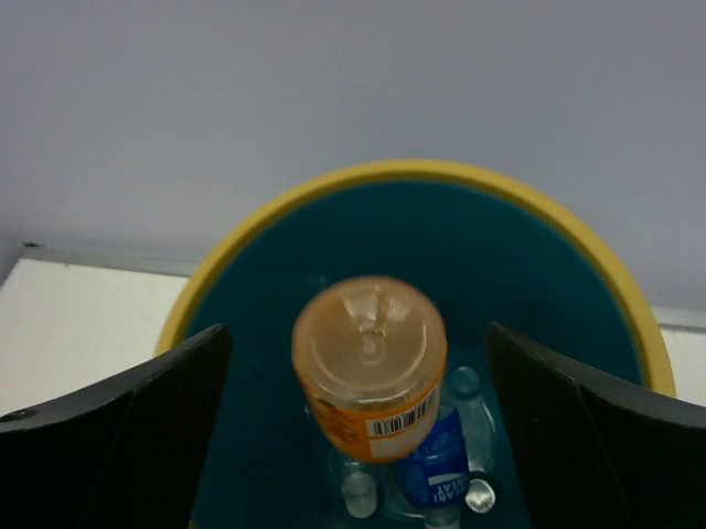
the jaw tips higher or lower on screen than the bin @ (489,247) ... lower
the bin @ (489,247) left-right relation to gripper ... right
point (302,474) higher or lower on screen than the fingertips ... lower
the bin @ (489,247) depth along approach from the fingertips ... 0.109 meters
